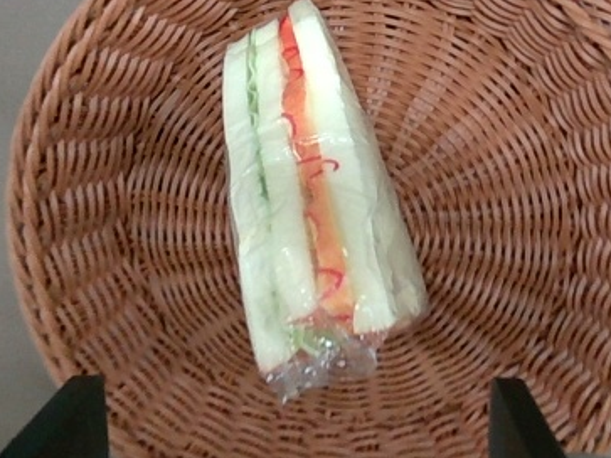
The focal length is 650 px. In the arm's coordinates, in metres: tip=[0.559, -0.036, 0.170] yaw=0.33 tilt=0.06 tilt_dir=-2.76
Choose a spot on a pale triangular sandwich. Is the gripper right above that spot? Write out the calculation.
Pale triangular sandwich: at (308, 197)
Spot straight below the gripper: (318, 329)
Gap right in the image: about -0.005 m
Gap up in the image: about 0.035 m
Image right, in the arm's axes = (cos(yaw), sin(yaw)) = (cos(0.33), sin(0.33)) = (0.946, 0.324)
Image up, in the arm's axes = (-sin(yaw), cos(yaw)) = (-0.324, 0.946)
Move = gap right * image right + gap up * image up = -0.005 * (0.946, 0.324) + 0.035 * (-0.324, 0.946) = (-0.016, 0.031) m
New position = tip + move = (0.559, -0.036) + (-0.016, 0.031) = (0.543, -0.005) m
Length of the move = sqrt((-0.016)^2 + 0.031^2) = 0.035 m
Lined up (within 0.02 m)? 0.035 >= 0.02, so no
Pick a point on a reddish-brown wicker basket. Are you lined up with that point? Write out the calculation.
Reddish-brown wicker basket: at (566, 271)
Spot straight below the gripper: (318, 329)
Gap right in the image: about 0.107 m
Gap up in the image: about -0.019 m (measured parallel to the ground, though from here the point appears above the landing spot)
Image right, in the arm's axes = (cos(yaw), sin(yaw)) = (cos(0.33), sin(0.33)) = (0.946, 0.324)
Image up, in the arm's axes = (-sin(yaw), cos(yaw)) = (-0.324, 0.946)
Move = gap right * image right + gap up * image up = 0.107 * (0.946, 0.324) + (-0.019) * (-0.324, 0.946) = (0.107, 0.017) m
New position = tip + move = (0.559, -0.036) + (0.107, 0.017) = (0.666, -0.019) m
Length of the move = sqrt(0.107^2 + 0.017^2) = 0.108 m
Lined up (within 0.02 m)? 0.108 >= 0.02, so no
